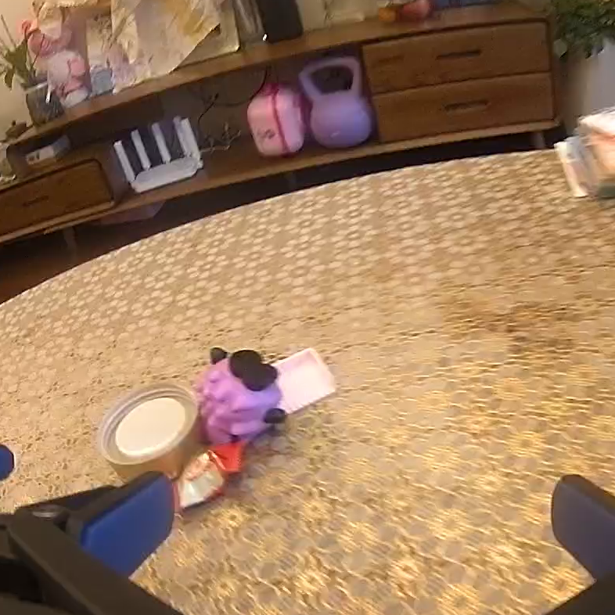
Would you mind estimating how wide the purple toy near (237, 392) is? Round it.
~5 centimetres

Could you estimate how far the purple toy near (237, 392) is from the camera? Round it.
~34 centimetres

